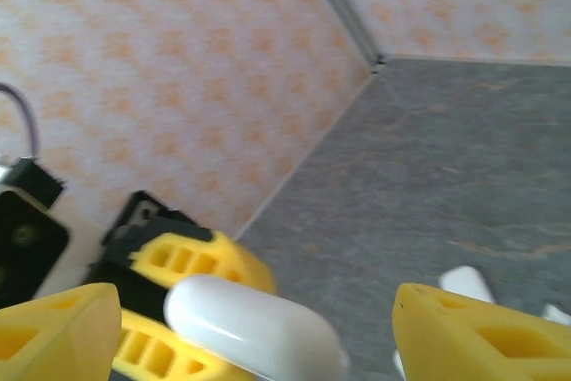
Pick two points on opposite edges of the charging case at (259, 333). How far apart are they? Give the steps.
Physical size ≈ 2.4 cm
Edges: (242, 368), (277, 297)
Size in the image = √((277 − 242)² + (368 − 297)²) = 79 px
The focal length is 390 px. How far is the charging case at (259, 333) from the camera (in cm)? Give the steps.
Distance = focal length × physical size / size in the image = 390 × 2.4 / 79 = 11.8 cm
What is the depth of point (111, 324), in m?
0.089
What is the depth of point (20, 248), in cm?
14.9
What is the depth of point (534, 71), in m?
0.590
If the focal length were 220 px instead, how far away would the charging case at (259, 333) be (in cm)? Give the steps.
Distance = focal length × physical size / size in the image = 220 × 2.4 / 79 = 6.7 cm
